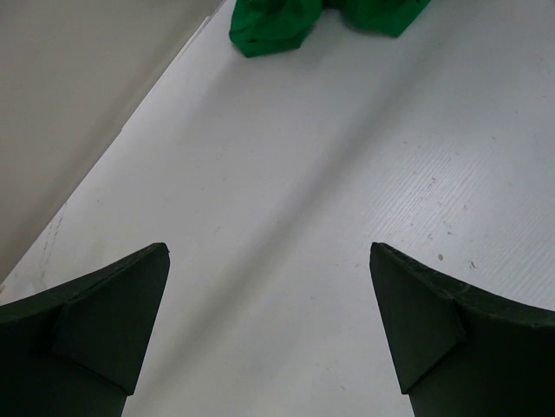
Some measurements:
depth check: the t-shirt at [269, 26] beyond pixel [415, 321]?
Yep
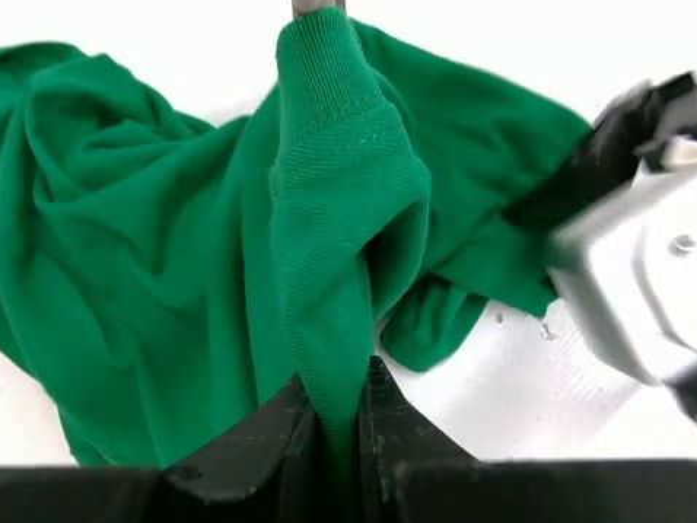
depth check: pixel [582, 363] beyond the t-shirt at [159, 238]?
Yep
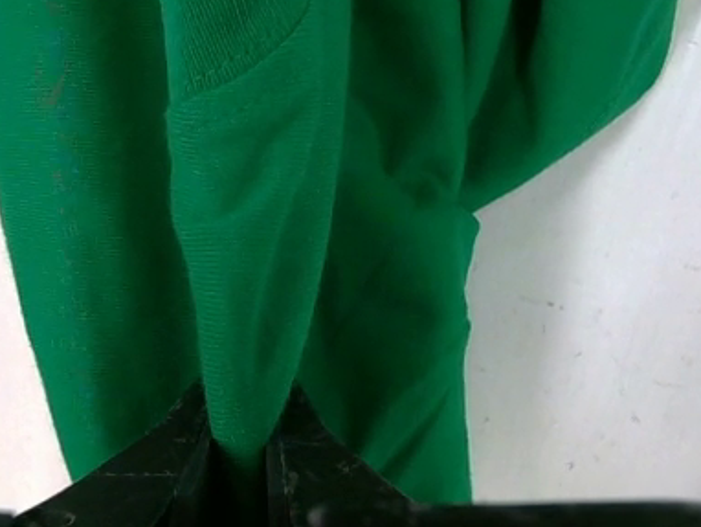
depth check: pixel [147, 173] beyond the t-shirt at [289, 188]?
Yep
